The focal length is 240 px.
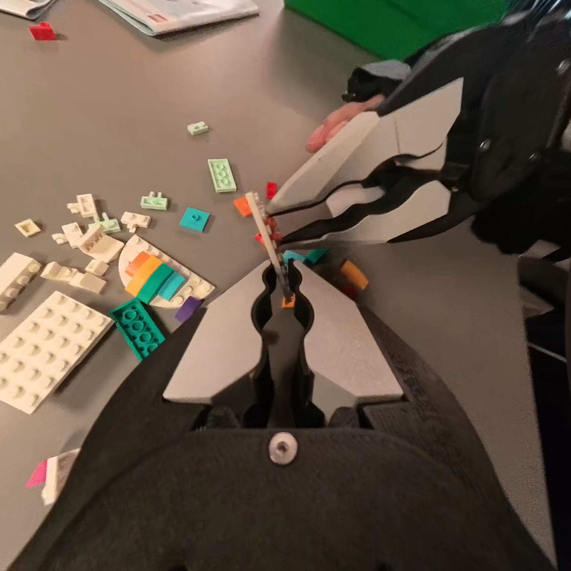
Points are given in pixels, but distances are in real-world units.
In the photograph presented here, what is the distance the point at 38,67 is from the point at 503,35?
32.2 centimetres

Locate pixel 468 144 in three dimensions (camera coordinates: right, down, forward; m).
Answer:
(0.095, -0.073, 0.125)

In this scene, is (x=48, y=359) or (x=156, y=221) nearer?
(x=48, y=359)

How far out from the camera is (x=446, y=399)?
0.06 metres

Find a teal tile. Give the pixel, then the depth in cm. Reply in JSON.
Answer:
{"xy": [194, 219], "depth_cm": 17.2}

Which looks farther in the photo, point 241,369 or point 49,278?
point 49,278

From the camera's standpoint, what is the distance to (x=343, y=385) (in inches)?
2.62

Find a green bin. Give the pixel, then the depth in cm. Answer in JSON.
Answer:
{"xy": [386, 24], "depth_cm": 32.7}

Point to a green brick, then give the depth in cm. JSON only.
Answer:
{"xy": [137, 327], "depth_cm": 13.7}

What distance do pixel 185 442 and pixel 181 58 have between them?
34.6cm

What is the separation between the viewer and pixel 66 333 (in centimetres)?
12.0

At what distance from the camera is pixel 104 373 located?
0.13m

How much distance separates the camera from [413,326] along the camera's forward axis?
0.18m

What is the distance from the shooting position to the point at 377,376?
0.07 meters

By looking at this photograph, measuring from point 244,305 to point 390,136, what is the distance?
0.329ft

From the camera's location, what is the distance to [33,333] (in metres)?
0.12

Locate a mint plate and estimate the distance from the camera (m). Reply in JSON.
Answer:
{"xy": [222, 175], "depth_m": 0.196}

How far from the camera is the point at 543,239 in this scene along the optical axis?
0.23 meters

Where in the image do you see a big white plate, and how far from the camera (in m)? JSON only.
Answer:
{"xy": [40, 349], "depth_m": 0.115}

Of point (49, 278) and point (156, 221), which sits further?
point (156, 221)

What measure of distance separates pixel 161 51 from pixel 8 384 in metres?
0.32

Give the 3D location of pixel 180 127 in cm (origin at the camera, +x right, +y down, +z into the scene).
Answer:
(-9.2, -13.9, 21.1)

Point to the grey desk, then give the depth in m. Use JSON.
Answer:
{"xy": [123, 102], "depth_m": 0.206}
